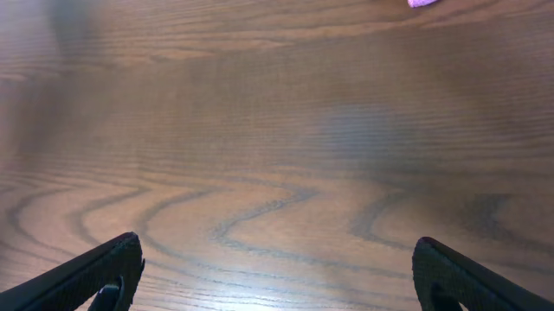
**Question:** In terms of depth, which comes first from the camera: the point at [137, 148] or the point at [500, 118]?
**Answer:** point at [500, 118]

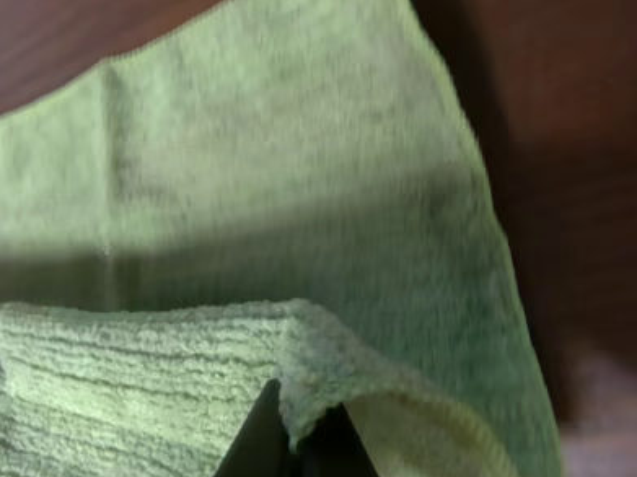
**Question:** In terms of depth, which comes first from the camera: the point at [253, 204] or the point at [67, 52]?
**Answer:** point at [253, 204]

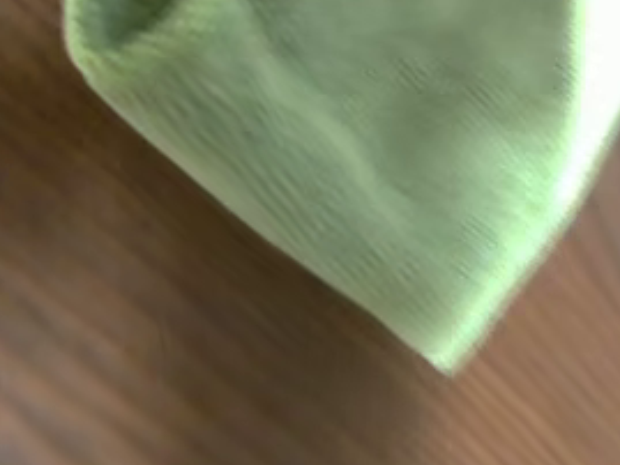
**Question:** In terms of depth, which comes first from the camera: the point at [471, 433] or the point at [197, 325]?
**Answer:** point at [197, 325]

